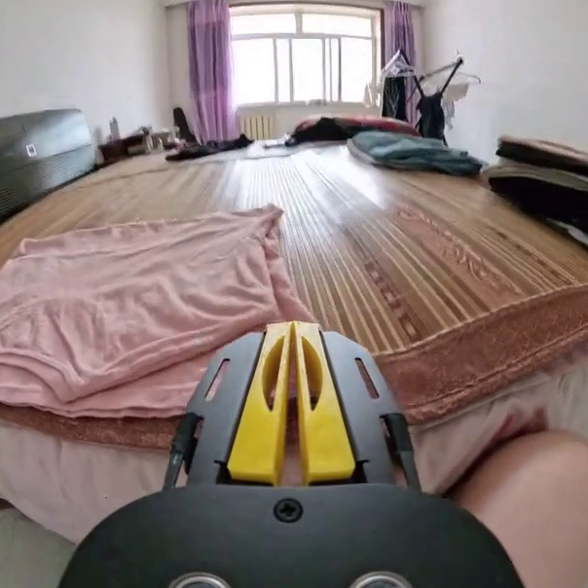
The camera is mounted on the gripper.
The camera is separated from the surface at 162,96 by 10 feet.
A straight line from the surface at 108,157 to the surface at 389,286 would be 9 feet long.
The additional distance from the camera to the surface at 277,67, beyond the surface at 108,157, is 4 feet.
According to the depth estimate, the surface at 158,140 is 7 feet from the camera.
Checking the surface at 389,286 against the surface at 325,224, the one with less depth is the surface at 389,286.
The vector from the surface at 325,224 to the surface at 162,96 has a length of 14 feet.
